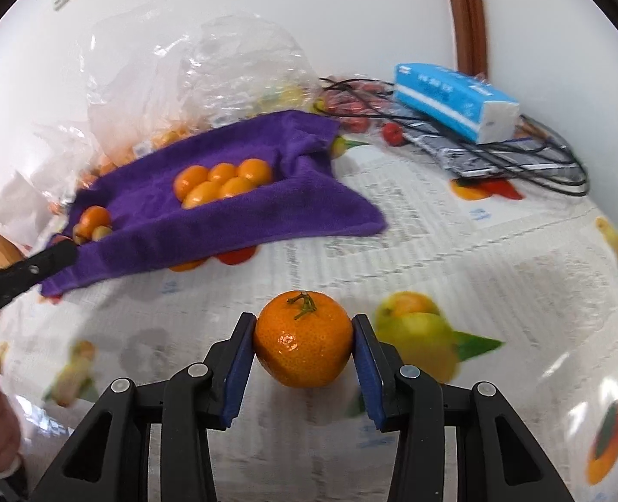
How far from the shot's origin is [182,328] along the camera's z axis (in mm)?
154

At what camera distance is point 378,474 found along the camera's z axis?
7.9 cm

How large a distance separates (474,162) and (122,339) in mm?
326

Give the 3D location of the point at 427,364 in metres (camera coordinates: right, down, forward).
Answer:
(0.058, 0.056, 0.113)

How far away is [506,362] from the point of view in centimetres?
10.0

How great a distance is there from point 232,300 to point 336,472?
120 mm

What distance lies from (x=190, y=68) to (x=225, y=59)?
2.29 inches

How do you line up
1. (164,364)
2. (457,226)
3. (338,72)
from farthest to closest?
1. (338,72)
2. (457,226)
3. (164,364)

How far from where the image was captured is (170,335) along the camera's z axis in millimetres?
151

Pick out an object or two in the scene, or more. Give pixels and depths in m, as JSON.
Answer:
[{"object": "mandarin", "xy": [303, 339], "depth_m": 0.094}]

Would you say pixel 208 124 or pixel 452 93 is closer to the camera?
pixel 452 93

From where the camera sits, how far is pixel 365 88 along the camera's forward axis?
0.342m

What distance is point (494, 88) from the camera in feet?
0.720

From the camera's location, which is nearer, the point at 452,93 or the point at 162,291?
the point at 162,291

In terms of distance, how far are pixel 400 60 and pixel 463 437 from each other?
0.594 m

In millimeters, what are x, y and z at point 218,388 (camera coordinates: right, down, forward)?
(-27, 40, 68)

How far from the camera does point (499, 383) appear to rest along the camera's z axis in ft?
0.308

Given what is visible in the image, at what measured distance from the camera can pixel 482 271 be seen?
0.472 feet
